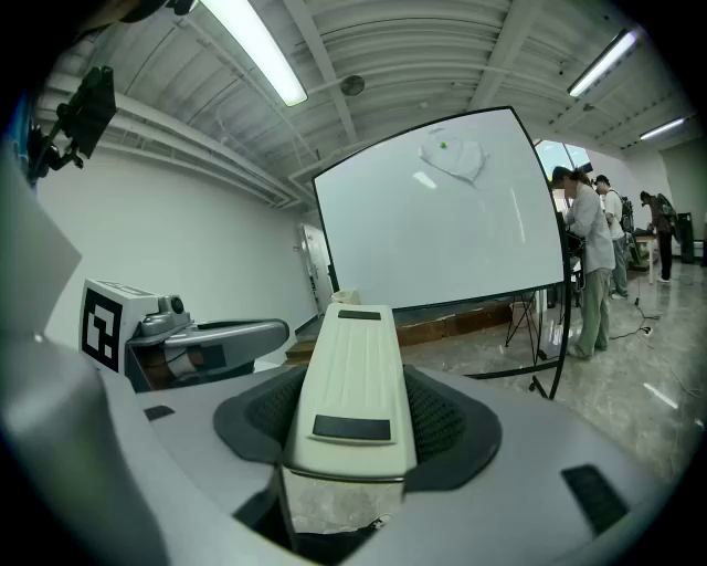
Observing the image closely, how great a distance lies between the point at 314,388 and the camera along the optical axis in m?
0.075

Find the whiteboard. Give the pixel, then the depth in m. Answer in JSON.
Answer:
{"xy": [442, 238], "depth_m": 0.709}

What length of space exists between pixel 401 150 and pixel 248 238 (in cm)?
230.6

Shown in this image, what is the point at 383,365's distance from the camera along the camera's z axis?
88 mm

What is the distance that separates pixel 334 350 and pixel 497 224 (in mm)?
864

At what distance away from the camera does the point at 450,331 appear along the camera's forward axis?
1.916m

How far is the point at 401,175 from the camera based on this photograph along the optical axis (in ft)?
2.406

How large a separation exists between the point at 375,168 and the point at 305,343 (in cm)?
245.9

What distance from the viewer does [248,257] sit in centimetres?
213.3

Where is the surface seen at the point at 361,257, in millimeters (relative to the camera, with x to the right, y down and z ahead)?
(43, -141, 911)

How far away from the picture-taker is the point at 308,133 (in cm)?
166.3

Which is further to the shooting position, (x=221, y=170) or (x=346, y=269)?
(x=221, y=170)

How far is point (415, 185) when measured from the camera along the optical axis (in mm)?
714

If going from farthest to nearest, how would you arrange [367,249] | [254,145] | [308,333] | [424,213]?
[308,333], [254,145], [367,249], [424,213]

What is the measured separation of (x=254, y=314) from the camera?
209.6cm

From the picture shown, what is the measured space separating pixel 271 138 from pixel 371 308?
2487 millimetres

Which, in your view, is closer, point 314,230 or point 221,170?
point 221,170

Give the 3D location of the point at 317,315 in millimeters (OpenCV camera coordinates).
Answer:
(-856, 781, 3851)

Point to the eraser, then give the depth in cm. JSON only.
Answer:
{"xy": [350, 377], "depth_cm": 8.1}
